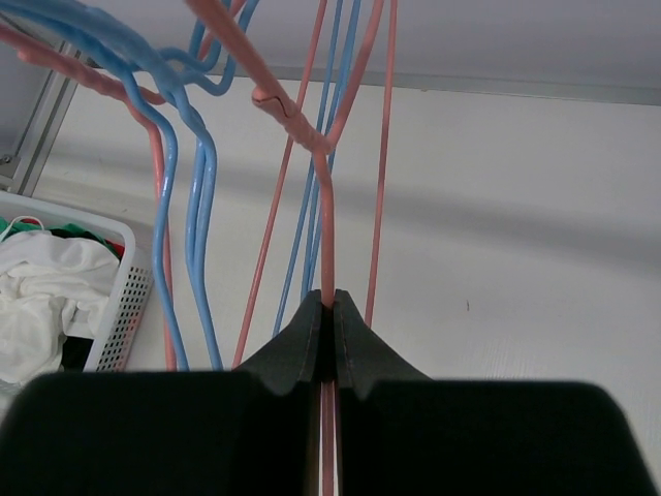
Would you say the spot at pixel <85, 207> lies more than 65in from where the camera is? Nope.
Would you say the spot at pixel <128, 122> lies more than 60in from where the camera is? Nope.
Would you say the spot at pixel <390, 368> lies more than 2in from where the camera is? Yep.
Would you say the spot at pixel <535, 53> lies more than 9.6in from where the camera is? Yep.
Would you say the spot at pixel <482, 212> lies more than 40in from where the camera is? Nope.
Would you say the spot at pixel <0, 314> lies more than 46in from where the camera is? Nope.
